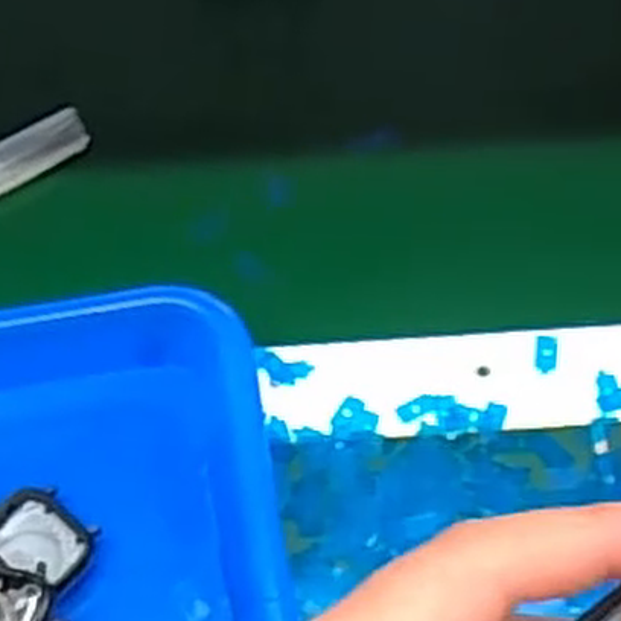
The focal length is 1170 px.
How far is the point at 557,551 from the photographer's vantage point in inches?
7.76

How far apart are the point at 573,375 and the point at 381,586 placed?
246 millimetres

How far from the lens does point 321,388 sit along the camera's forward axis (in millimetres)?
426

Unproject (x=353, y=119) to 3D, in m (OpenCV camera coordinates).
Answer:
(0.045, -0.195, 1.208)

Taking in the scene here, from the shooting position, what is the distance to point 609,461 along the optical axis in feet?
1.334

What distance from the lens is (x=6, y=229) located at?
483 millimetres

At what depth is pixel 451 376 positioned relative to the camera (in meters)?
0.428

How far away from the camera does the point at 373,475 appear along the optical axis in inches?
16.05

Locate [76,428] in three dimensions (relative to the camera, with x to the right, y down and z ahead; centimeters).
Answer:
(-8.5, 4.3, 42.4)

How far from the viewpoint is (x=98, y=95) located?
78.35 inches

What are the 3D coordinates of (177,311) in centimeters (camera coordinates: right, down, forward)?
(-4.7, 0.0, 41.9)

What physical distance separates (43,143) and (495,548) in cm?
34.7

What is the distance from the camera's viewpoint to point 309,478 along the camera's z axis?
0.408 metres

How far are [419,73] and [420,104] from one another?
3.2 cm

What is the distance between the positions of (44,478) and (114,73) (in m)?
1.623

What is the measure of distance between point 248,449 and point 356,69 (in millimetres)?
846

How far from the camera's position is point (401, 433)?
41.5cm

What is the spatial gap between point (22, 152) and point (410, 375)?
0.625 feet
